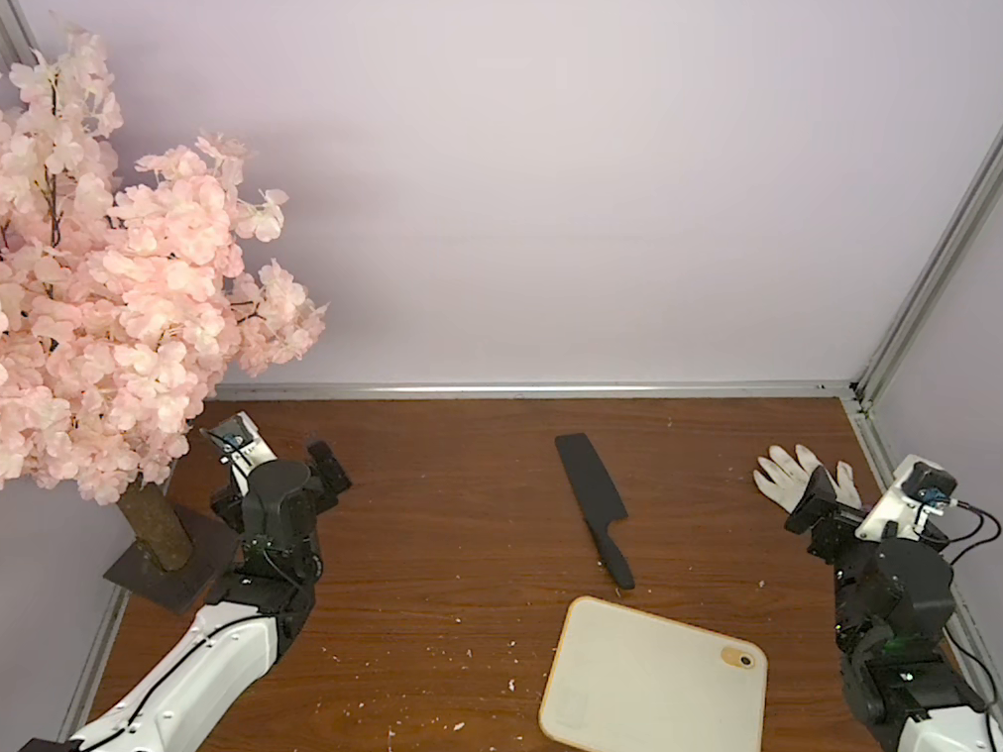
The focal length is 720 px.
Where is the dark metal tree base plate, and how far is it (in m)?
(136, 572), 1.024 m
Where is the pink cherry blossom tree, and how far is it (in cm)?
(124, 290), 65.2 cm
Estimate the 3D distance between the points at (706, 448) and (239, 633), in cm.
80.6
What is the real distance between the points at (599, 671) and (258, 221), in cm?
65.4
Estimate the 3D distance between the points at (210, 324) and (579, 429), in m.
0.680
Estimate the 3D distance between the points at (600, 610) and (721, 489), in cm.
30.1
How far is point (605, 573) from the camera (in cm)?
100.5
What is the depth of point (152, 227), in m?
0.644
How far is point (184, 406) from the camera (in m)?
0.676
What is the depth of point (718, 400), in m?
1.231
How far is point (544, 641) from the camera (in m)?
0.942
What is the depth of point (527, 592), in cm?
99.5
